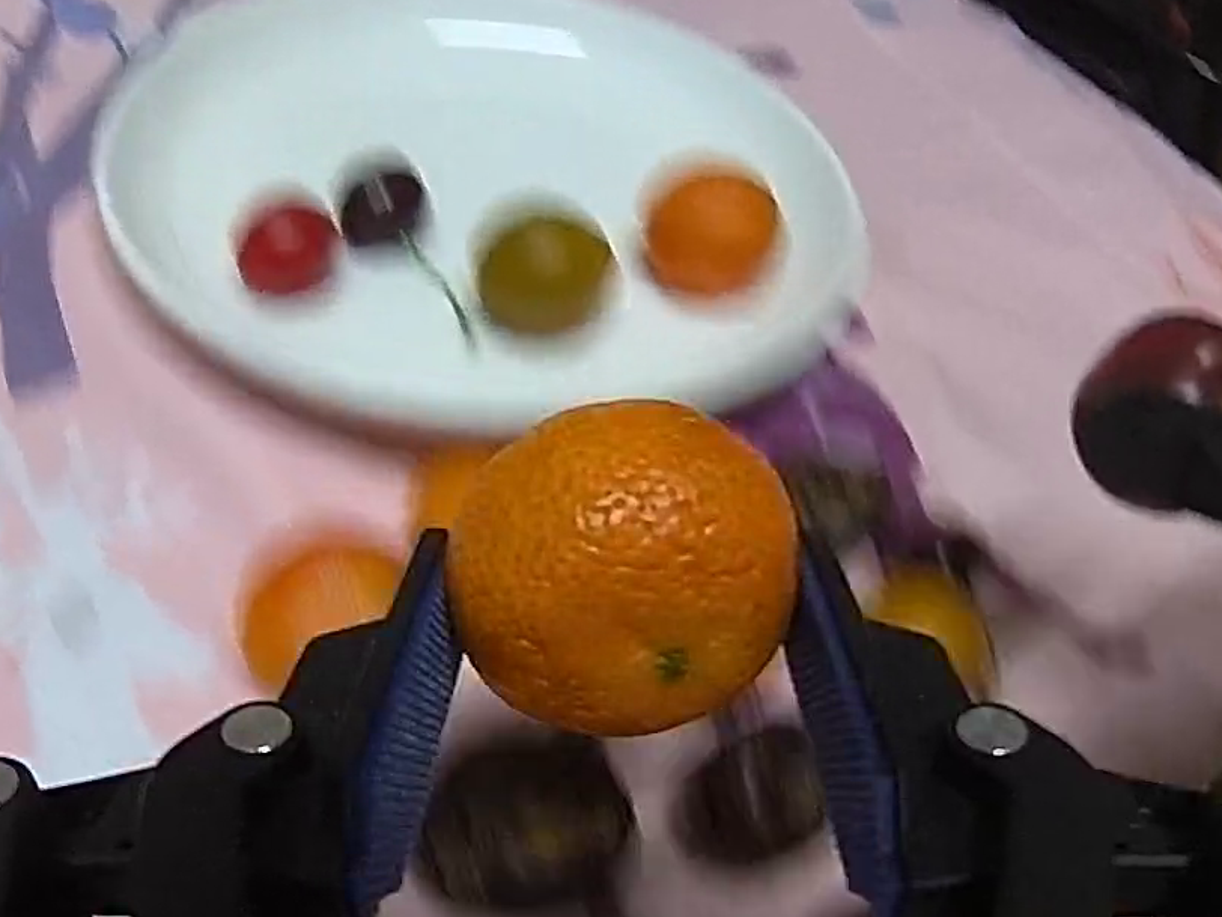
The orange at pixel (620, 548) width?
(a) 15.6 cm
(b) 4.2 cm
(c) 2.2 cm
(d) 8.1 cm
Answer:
(b) 4.2 cm
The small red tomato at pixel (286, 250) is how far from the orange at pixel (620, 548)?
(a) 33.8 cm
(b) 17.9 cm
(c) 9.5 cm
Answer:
(b) 17.9 cm
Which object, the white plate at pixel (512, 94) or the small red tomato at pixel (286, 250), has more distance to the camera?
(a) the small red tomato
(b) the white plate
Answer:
(b) the white plate
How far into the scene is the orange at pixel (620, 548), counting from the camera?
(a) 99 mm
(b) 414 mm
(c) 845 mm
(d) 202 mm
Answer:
(a) 99 mm
